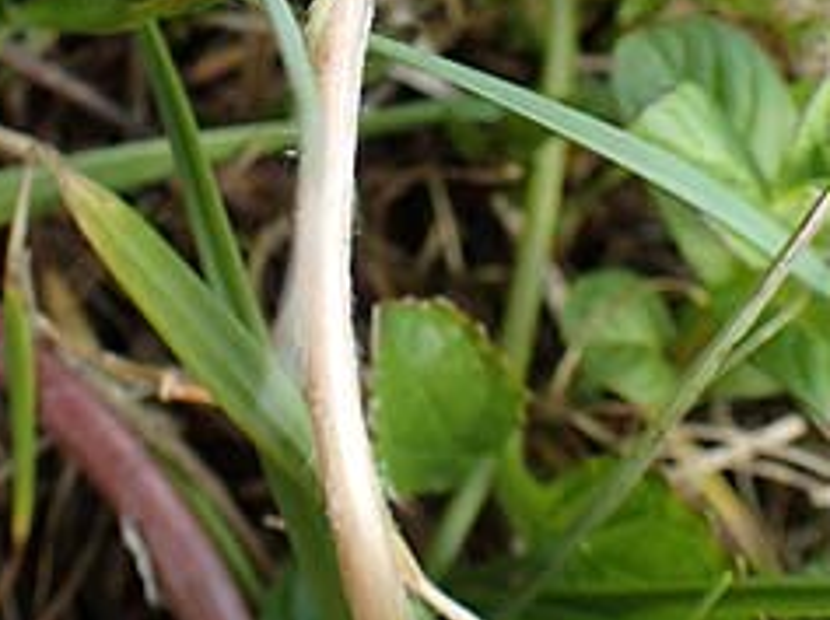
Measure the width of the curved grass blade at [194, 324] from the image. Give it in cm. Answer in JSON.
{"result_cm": 0.3}
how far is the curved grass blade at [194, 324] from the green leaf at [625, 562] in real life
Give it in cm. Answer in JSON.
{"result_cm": 2.2}
